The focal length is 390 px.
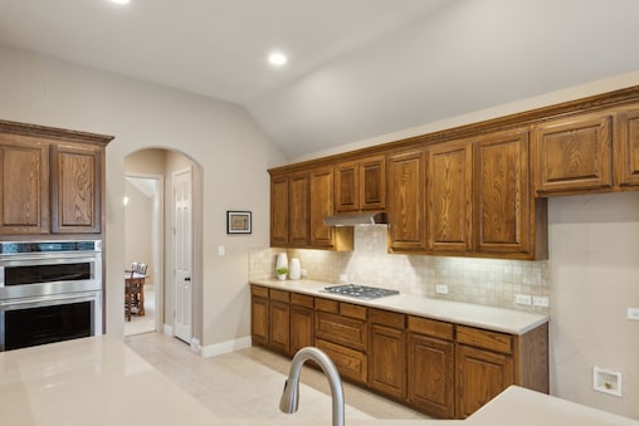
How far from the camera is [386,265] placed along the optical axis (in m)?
4.16

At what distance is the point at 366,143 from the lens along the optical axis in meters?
4.46

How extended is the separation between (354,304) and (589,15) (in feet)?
9.21

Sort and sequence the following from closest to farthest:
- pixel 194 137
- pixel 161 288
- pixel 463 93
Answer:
pixel 463 93
pixel 194 137
pixel 161 288

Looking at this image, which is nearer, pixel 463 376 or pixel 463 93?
pixel 463 376

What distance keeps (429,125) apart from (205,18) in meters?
2.17

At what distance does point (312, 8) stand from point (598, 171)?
2279 millimetres

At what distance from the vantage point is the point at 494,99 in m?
3.21

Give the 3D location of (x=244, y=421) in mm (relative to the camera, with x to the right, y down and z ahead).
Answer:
(-233, 659, 1205)

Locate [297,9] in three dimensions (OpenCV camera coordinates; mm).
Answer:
(-152, -1496, 2930)

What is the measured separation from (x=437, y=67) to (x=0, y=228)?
3.60 m

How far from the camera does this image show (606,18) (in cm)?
233

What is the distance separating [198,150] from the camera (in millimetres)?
4744

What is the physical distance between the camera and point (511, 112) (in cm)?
313

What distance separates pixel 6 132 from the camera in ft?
10.1

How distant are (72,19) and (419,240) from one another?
10.9 feet

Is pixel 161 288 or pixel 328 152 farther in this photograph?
pixel 161 288

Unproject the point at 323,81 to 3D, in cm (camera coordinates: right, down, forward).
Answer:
(6, -136, 407)

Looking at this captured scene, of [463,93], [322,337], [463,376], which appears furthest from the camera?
[322,337]

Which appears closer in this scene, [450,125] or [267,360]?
[450,125]

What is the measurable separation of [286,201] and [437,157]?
7.44ft

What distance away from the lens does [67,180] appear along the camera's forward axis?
10.9 ft

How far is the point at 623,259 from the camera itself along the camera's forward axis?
8.29 ft
